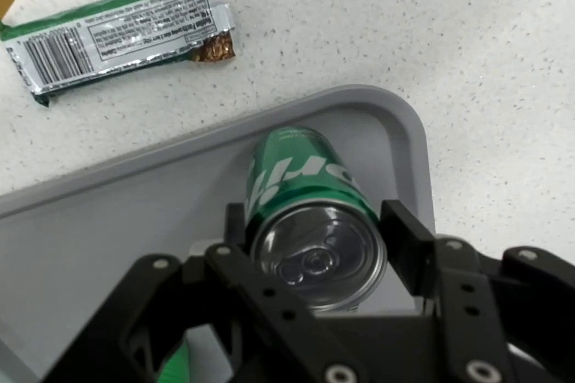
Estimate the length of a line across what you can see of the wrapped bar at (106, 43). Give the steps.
Actual span ≈ 12.6 cm
Opposite edges: (15, 64), (231, 16)
Span in pixels = √((231 − 15)² + (64 − 16)²) = 221 px
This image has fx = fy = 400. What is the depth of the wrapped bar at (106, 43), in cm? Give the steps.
Distance from the camera = focal length × actual span ÷ span in pixels = 400 × 12.6 ÷ 221 = 22.8 cm
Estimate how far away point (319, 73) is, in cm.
26.3
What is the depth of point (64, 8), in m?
0.23
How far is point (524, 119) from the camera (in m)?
0.29
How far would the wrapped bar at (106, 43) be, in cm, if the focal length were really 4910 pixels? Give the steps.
Distance from the camera = focal length × actual span ÷ span in pixels = 4910 × 12.6 ÷ 221 = 279.9 cm
